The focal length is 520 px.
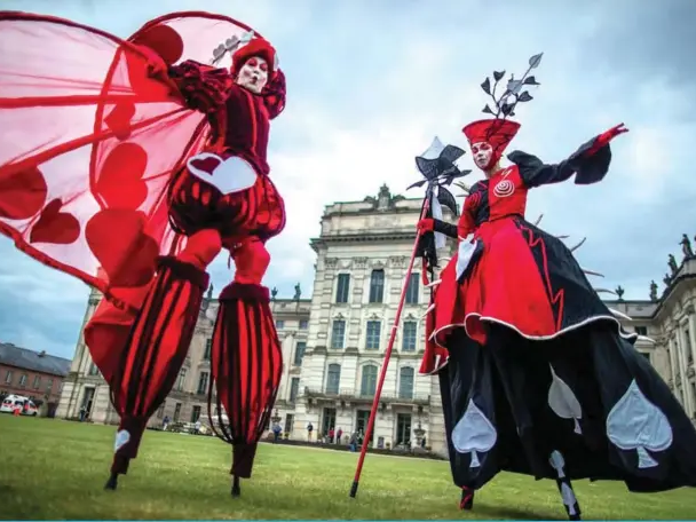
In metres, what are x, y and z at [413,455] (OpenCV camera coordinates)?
(2.85, 8.40, 22.39)

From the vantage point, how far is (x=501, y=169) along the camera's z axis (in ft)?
12.7

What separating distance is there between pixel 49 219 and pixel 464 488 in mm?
2963

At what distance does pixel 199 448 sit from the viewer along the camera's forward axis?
25.1 feet

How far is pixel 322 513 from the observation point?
2.36 m

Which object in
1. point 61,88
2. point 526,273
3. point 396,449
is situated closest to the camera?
point 61,88

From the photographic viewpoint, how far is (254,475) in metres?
3.86

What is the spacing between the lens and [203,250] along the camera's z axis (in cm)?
278

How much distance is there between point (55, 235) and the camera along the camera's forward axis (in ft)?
8.66

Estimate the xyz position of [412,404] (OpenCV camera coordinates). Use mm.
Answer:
(3238, 7203, 25934)

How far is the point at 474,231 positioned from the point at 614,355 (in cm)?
133

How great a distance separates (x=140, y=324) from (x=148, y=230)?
0.68 meters

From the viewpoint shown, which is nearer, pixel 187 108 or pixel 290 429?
pixel 187 108

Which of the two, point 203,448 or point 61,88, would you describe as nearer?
point 61,88

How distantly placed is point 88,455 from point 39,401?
111 cm

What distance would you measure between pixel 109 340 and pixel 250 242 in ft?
3.07

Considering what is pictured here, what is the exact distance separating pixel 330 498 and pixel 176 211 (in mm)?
1816

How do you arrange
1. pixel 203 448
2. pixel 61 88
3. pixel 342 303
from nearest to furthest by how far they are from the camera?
pixel 61 88, pixel 203 448, pixel 342 303

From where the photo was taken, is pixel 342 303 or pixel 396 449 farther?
pixel 342 303

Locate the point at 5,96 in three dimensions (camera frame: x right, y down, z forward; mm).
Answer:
(-1604, -769, 2381)

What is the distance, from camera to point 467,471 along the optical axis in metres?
3.14

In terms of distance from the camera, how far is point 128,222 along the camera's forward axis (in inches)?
115

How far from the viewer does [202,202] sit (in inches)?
109
